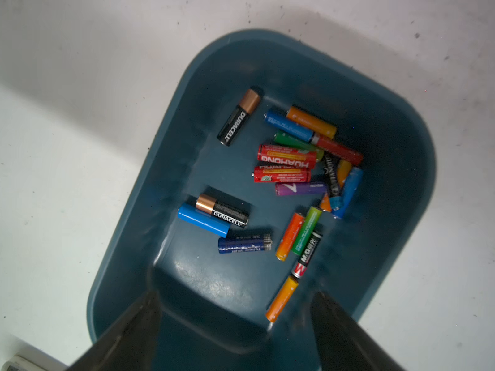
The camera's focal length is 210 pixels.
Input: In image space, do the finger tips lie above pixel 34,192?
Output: no
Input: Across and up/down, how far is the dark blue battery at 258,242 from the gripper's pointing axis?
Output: right: 2.4 centimeters, down: 3.9 centimeters
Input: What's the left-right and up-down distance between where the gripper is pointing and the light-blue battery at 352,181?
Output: right: 10.0 centimeters, up: 1.4 centimeters
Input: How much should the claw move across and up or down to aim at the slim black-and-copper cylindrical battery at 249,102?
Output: right: 1.5 centimeters, up: 6.7 centimeters
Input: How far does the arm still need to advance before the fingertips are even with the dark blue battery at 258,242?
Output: 8.4 centimeters
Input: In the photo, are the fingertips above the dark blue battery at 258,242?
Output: no
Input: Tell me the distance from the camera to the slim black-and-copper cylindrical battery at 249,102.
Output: 17.8 centimeters
